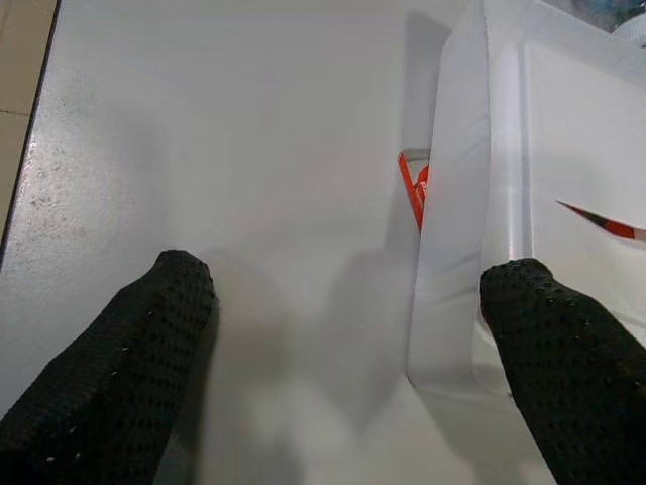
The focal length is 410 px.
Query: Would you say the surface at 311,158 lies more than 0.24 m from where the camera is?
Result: No.
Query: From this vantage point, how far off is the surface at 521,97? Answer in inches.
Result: 4.7 in.
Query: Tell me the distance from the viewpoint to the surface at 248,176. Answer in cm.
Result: 11.5 cm.
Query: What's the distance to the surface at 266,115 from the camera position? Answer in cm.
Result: 12.4 cm.
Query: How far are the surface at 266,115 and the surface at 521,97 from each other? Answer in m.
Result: 0.076 m.
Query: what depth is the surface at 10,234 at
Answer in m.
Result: 0.089 m.
